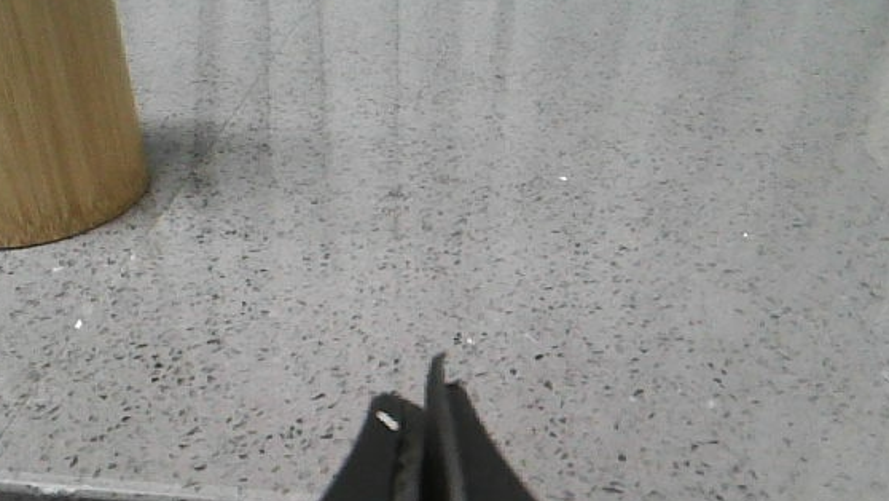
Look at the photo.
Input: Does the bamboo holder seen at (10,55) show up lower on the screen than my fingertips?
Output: No.
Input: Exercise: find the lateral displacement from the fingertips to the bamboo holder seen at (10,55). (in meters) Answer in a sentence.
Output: Lining my fingers up with the bamboo holder seen at (10,55) takes a sideways move of 0.123m left.
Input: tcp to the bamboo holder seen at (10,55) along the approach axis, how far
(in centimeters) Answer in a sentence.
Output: Counting only the direction the gripper points, the bamboo holder seen at (10,55) is ahead of the jaw tips by 14.3cm.
